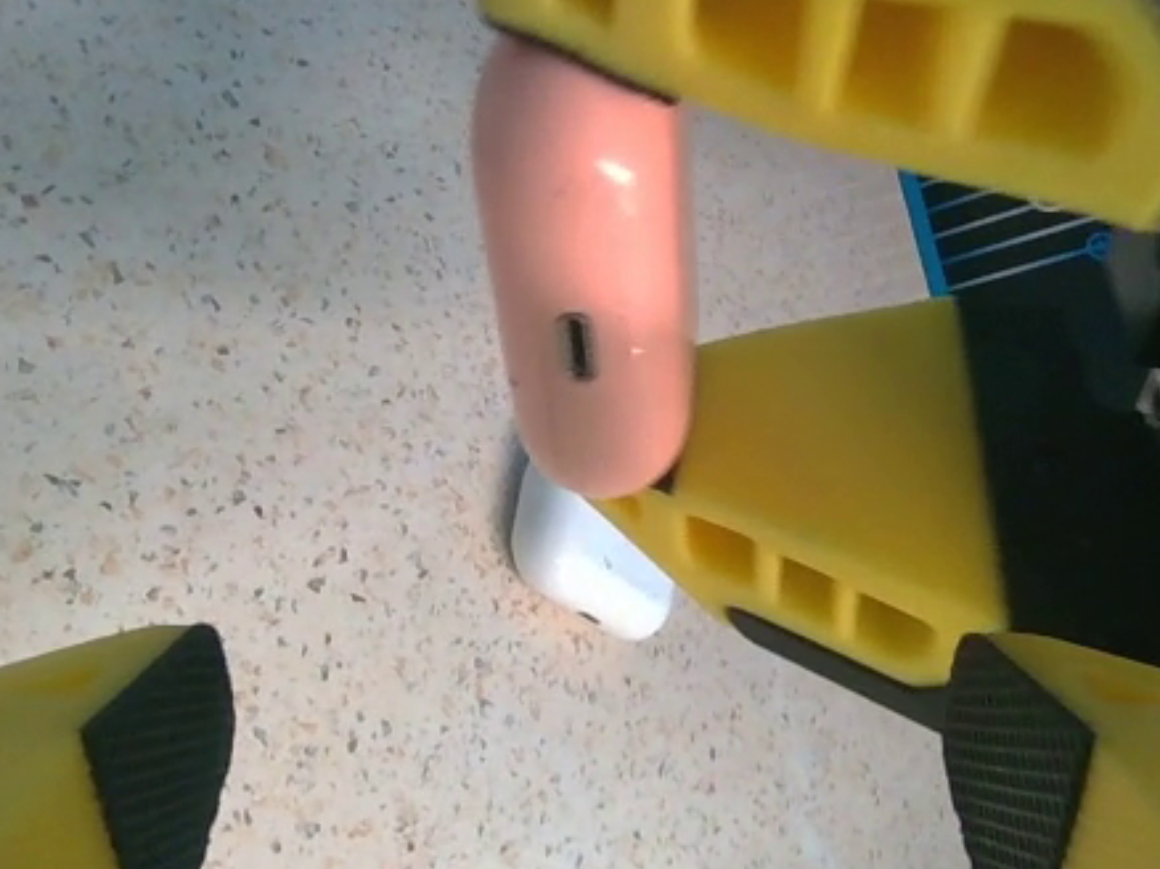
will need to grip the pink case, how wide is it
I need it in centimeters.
2 cm
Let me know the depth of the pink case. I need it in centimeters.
10 cm
